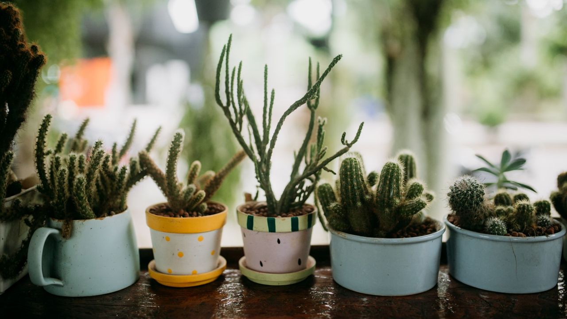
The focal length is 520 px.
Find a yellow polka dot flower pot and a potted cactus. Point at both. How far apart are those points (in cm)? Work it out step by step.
Yellow polka dot flower pot: at (186, 248), depth ≈ 57.7 cm
Potted cactus: at (289, 211), depth ≈ 61.1 cm
Difference across the image ≈ 12.1 cm
Depth difference = 61.1 − 57.7 = 3.4 cm
Total distance = √(difference across the image² + depth difference²) = √(12.1² + 3.4²) = 12.6 cm
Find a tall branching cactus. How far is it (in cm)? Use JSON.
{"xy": [267, 141], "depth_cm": 59.0}
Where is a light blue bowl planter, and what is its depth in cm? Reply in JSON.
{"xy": [386, 263], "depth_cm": 55.3}
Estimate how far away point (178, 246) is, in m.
0.577
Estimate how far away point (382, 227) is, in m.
0.558
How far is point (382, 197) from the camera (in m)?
0.541
